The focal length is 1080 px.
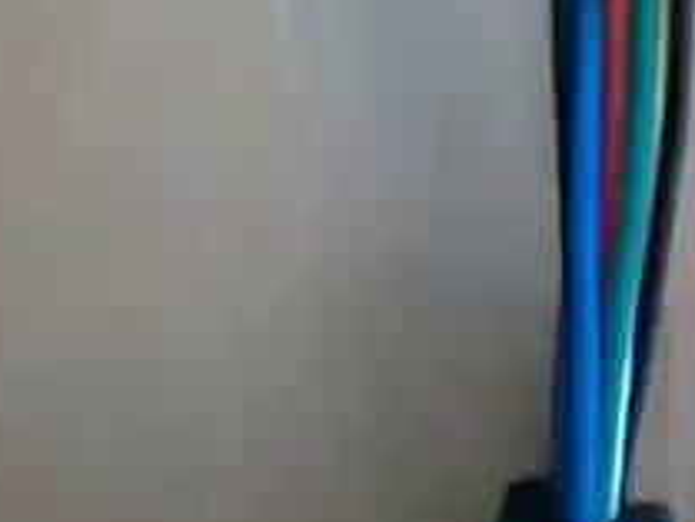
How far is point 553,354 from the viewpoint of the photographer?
105 millimetres

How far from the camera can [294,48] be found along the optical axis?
11.0 centimetres

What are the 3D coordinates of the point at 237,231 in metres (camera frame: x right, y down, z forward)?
(-0.010, -0.003, 0.109)

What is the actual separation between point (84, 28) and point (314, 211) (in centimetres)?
2.9

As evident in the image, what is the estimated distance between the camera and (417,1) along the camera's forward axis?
0.109m

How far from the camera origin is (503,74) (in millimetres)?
108

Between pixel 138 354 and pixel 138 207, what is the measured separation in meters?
0.014

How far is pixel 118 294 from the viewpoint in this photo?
110 millimetres

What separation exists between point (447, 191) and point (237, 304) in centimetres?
2.3

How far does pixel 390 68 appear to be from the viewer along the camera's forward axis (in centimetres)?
10.9

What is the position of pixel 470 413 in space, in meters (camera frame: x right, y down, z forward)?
(0.012, 0.015, 0.105)

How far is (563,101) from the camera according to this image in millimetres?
107

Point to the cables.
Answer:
[613,141]

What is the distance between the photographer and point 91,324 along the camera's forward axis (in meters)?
0.110
